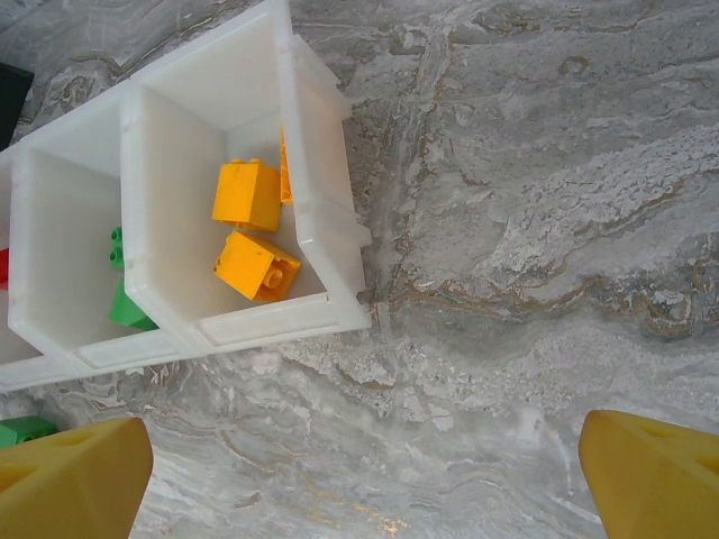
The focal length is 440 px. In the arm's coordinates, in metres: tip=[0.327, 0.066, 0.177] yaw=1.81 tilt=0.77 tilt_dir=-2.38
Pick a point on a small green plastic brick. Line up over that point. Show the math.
Small green plastic brick: at (20, 429)
Spot straight below the gripper: (495, 387)
Offset right in the image ≈ -0.386 m
Offset up in the image ≈ -0.035 m
Image right, in the arm's axes = (cos(yaw), sin(yaw)) = (cos(1.81), sin(1.81)) = (-0.237, 0.972)
Image up, in the arm's axes = (-sin(yaw), cos(yaw)) = (-0.972, -0.237)
Move = offset right × image right + offset up × image up = -0.386 × (-0.237, 0.972) + (-0.035) × (-0.972, -0.237) = (0.126, -0.367) m
Target = tip + move = (0.327, 0.066) + (0.126, -0.367) = (0.453, -0.301) m
Length of the move = √(0.126² + (-0.367)²) = 0.388 m
Lined up to begin with (within 0.02 m)? 0.388 ≥ 0.02, so no
